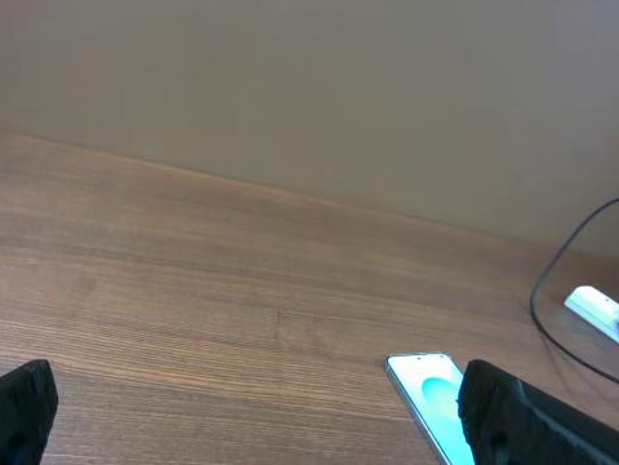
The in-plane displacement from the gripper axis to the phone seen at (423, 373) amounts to 13.6 cm right and 18.8 cm down.
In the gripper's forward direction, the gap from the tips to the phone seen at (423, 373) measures 19.3 cm.
